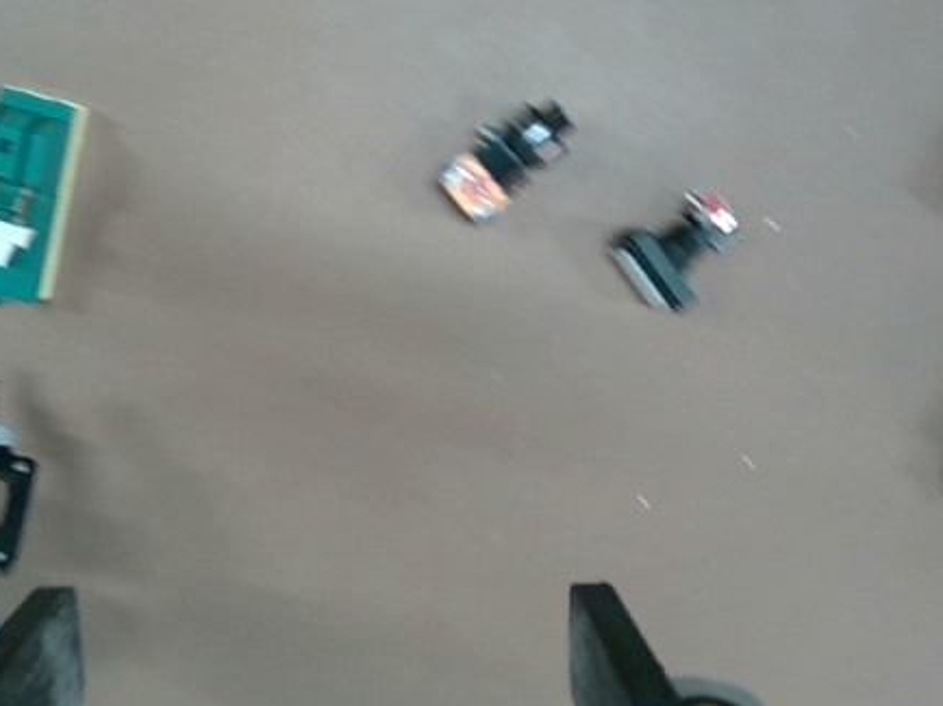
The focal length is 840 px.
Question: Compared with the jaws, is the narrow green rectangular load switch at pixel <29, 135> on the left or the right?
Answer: left

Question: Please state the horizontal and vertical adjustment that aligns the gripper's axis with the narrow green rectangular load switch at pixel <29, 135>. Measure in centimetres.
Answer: 17.5 left, 12.1 up

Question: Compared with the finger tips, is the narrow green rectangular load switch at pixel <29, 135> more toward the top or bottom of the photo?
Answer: top

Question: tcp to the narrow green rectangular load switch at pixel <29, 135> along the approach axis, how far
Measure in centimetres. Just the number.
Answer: 31.1

